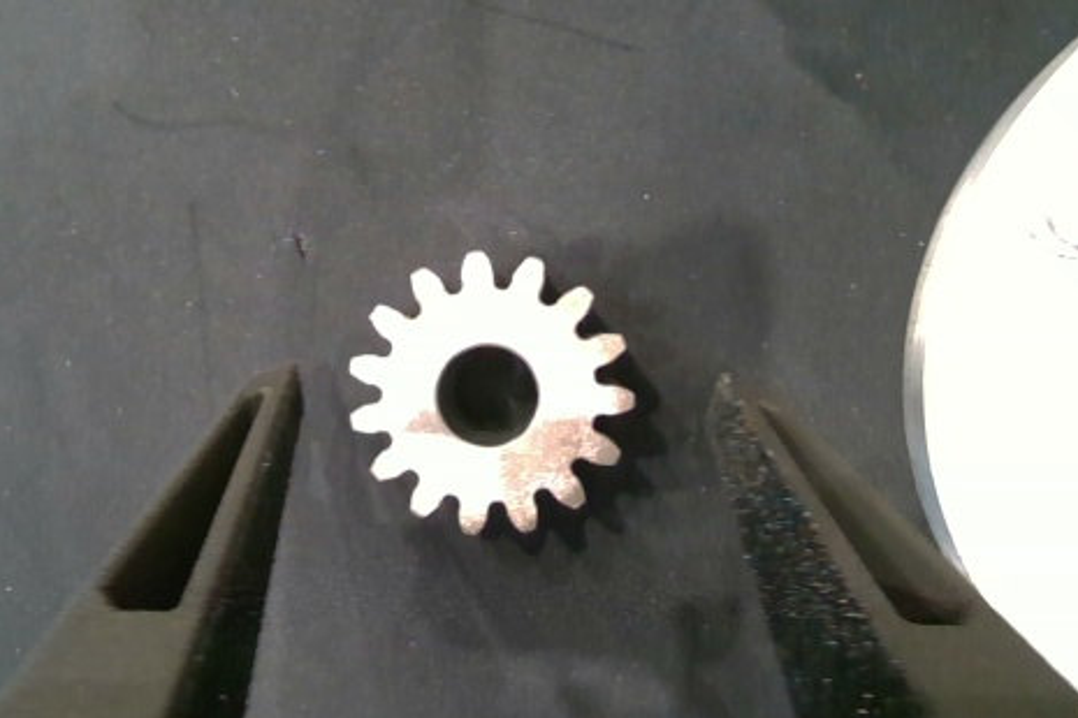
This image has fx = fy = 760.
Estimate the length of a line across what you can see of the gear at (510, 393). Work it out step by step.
Physical size ≈ 3.6 cm
Edge pixels: (383, 393), (631, 393)
Size in the image = 631 - 383 = 248 px
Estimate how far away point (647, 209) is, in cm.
12.8
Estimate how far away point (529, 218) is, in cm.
13.1
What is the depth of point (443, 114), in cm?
13.0
